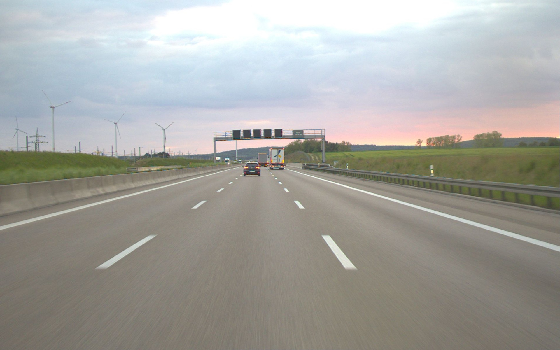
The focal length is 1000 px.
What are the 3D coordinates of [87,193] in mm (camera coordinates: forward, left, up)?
(37875, 7215, -841)

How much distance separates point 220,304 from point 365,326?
6.26 ft

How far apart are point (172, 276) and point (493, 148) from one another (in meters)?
44.6

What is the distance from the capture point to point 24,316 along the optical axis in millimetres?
9596

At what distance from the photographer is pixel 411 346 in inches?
320

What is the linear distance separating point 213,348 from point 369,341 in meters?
1.31

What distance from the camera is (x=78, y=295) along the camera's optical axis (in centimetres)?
1113

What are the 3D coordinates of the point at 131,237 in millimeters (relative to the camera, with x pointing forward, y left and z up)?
(19101, 2802, -1256)

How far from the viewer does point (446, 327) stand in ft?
29.6

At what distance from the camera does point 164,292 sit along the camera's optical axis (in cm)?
1140

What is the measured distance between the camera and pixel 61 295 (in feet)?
36.3

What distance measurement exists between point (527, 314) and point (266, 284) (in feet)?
11.2

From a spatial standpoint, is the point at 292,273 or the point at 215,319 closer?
the point at 215,319

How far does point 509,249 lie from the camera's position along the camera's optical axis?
55.8 feet

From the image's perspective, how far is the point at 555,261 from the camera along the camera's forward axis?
49.6ft

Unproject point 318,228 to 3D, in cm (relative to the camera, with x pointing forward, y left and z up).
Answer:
(2188, -89, -124)

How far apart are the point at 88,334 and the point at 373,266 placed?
6.18 m

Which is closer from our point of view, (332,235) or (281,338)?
(281,338)

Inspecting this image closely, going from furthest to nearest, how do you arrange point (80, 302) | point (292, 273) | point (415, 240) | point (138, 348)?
point (415, 240) > point (292, 273) > point (80, 302) > point (138, 348)

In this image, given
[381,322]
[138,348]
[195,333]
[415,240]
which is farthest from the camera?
[415,240]

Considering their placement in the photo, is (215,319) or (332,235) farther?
(332,235)

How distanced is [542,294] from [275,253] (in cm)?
555

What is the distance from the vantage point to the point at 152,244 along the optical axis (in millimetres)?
17554
